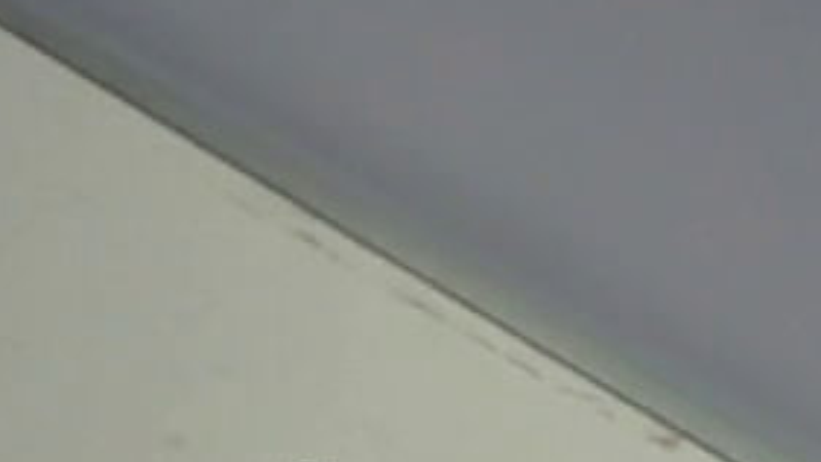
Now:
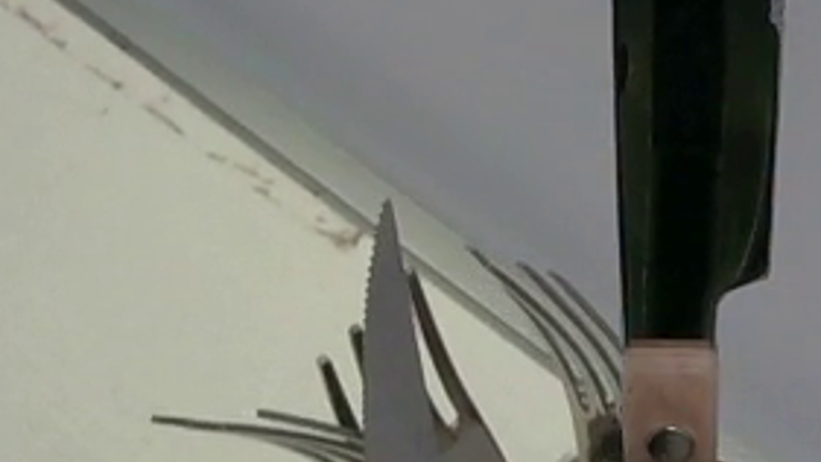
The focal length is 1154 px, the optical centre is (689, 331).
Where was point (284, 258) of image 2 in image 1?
[633, 460]
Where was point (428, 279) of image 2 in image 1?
[726, 461]
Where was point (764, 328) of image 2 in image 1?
out of view
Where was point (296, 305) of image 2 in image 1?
out of view
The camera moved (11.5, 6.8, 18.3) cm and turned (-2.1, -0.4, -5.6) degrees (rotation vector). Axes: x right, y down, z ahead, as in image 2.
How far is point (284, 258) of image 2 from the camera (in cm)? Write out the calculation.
In image 1: (633, 460)
Lens distortion: small
Without the rotation = (633, 460) rotated by (2.1, 0.4, 5.6) degrees = (631, 412)
Disparity in x = 631 − 284 = 347 px
Pixels from centre = 631 − 689 = -58 px
Depth = (focal length × move right − pixels from centre × move ahead) / disparity = (1154 × 11.5 − (-58) × 18.3) / 347 = (13271 − (-1061.4)) / 347 = 14332.4 / 347 = 41.3 cm
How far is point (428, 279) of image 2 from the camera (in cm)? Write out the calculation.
In image 1: (726, 461)
Lens distortion: small
Without the rotation = (726, 461) rotated by (2.1, 0.4, 5.6) degrees = (723, 422)
Disparity in x = 723 − 428 = 295 px
Pixels from centre = 723 − 689 = 34 px
Depth = (focal length × move right − pixels from centre × move ahead) / disparity = (1154 × 11.5 − 34 × 18.3) / 295 = (13271 − 622.2) / 295 = 12648.8 / 295 = 42.9 cm
